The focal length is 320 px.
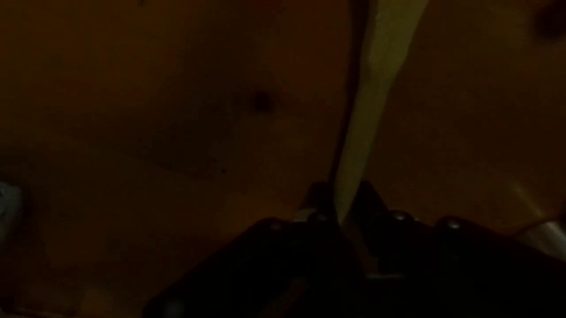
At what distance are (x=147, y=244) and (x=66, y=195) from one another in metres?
0.048

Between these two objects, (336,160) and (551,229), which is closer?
(336,160)

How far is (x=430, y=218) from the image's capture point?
0.185m

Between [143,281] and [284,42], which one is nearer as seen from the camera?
[284,42]

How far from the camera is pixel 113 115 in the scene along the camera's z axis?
140 millimetres

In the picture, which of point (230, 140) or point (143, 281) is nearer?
point (230, 140)

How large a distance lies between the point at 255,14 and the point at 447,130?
10.1cm

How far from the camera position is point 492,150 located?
0.161 m

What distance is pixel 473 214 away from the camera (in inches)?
7.29

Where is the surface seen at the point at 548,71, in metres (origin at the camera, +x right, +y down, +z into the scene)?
(0.113, -0.039, 0.139)

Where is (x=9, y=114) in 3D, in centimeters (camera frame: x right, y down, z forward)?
(-11.7, -2.0, 13.8)

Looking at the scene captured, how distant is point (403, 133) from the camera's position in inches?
6.02

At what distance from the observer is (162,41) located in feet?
0.409

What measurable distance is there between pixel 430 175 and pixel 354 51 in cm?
7.9

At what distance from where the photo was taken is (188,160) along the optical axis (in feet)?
0.508

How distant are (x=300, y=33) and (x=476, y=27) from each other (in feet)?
0.227

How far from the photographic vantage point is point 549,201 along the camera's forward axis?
0.598 ft

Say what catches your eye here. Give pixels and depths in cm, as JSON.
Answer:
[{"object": "pale wooden spoon handle", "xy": [376, 84], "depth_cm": 13.5}]
